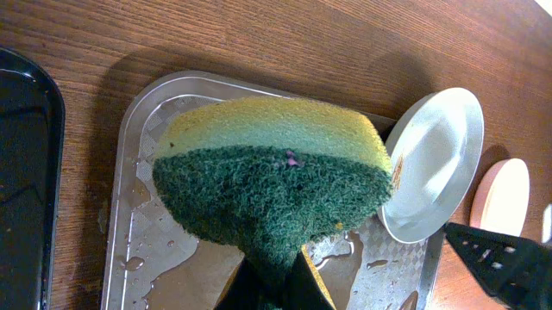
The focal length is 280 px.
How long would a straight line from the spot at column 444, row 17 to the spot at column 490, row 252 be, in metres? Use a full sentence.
The segment joining the spot at column 444, row 17 and the spot at column 490, row 252 has a length of 0.285 metres.

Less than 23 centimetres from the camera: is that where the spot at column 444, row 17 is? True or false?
False.

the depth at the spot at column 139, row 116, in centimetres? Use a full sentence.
From where the picture was taken, the spot at column 139, row 116 is about 17.7 centimetres away.

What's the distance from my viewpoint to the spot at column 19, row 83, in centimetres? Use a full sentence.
The range from the camera to the spot at column 19, row 83 is 14.7 centimetres.

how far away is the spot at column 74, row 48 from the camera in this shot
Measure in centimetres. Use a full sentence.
Measured from the camera, the spot at column 74, row 48 is 16.1 centimetres away.

